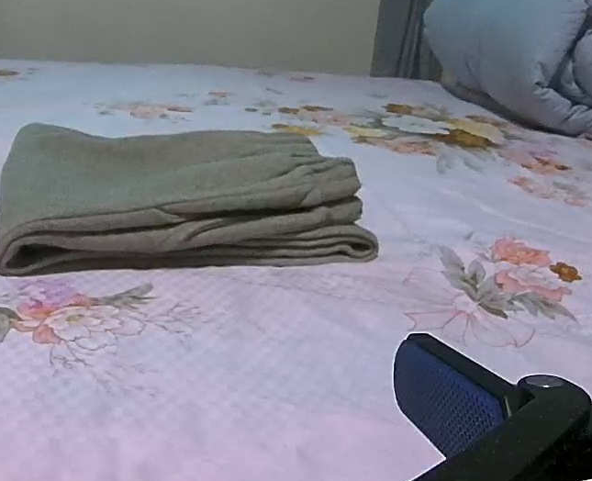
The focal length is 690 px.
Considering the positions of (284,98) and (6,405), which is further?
(284,98)

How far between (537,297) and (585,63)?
823mm

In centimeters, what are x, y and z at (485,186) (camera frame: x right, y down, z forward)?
(23.2, -6.2, 81.9)

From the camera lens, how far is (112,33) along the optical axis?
1906mm

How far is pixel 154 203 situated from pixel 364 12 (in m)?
1.776

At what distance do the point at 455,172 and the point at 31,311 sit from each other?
598mm

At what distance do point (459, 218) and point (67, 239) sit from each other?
1.308 ft

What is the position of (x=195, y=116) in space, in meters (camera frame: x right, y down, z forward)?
(-0.145, -0.181, 0.989)

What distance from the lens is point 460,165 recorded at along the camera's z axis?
90.2 cm

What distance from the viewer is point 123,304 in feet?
1.430

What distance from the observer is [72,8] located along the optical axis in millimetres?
1852

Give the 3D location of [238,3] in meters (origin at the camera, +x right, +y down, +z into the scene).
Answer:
(-0.162, -0.712, 1.987)

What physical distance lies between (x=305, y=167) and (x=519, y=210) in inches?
11.44

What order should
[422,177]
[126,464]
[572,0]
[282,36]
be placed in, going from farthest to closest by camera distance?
1. [282,36]
2. [572,0]
3. [422,177]
4. [126,464]

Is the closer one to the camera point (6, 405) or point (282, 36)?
point (6, 405)

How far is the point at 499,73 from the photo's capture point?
1.297 m

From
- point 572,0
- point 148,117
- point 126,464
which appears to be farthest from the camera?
point 572,0

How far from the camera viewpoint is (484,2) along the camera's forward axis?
1367 mm

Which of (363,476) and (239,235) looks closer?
(363,476)

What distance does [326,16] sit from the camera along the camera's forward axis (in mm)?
2077

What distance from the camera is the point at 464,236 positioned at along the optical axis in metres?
0.641

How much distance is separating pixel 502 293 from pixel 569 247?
0.160 meters

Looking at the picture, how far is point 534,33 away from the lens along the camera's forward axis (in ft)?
3.830
